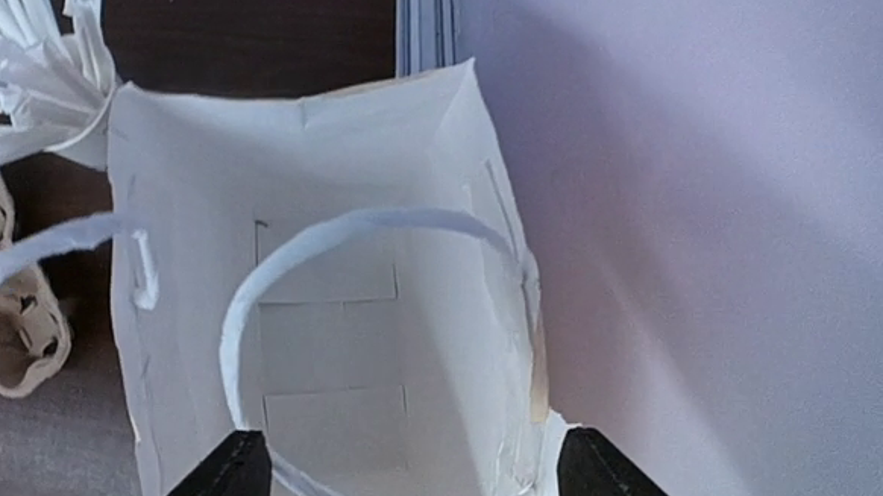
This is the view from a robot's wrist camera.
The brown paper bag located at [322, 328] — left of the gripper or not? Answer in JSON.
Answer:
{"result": true}
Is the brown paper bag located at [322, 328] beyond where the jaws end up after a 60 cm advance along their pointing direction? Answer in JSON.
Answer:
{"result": false}
